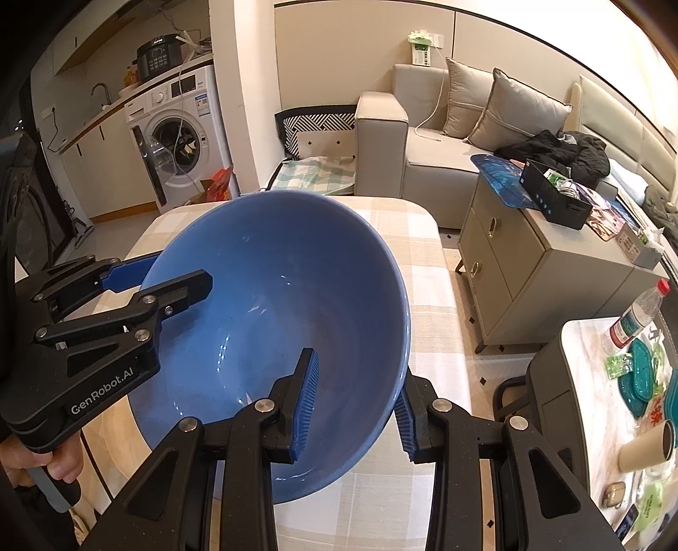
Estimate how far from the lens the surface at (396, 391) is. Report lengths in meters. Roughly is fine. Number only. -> 0.09
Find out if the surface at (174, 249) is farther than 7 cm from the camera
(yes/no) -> Yes.
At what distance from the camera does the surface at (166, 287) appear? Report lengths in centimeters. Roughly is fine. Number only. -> 12
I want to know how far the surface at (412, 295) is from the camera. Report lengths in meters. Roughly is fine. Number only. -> 0.37
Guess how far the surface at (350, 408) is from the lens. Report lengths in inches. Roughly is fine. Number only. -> 5
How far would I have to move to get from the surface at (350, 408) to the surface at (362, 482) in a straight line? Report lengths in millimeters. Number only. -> 166
